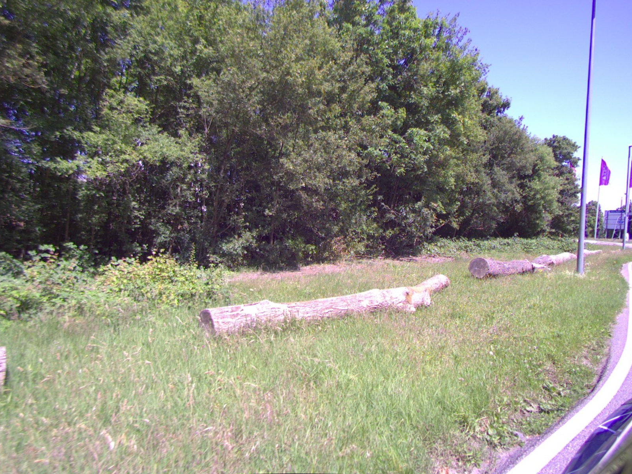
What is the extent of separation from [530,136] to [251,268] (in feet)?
65.1

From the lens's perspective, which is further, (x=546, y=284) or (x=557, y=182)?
(x=557, y=182)

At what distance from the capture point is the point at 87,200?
11.4m

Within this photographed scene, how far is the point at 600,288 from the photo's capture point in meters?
9.43

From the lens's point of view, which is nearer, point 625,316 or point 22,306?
point 22,306

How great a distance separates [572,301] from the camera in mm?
7698

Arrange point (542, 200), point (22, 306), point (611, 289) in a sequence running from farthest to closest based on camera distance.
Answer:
point (542, 200)
point (611, 289)
point (22, 306)

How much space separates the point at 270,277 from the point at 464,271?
5841 mm

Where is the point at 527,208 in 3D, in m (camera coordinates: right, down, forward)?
(14.39, -1.85, 27.52)

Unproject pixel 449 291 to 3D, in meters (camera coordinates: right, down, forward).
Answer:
(2.86, 1.13, 8.62)

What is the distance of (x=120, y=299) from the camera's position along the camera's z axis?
234 inches

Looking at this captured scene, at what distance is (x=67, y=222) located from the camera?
11.5 m

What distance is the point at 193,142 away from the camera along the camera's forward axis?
1024 centimetres

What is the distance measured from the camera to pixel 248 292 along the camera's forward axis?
6.92 m

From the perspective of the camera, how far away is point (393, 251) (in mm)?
18403

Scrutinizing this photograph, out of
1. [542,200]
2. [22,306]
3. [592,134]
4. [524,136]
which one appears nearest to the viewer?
[22,306]

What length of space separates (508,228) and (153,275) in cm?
2914

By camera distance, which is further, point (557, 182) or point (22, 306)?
point (557, 182)

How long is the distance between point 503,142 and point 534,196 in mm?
5203

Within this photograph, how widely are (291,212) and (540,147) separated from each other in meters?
21.8

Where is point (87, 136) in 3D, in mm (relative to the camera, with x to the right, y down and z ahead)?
(-5133, -2165, 8503)

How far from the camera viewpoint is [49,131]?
9.42 metres

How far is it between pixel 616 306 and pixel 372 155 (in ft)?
28.6
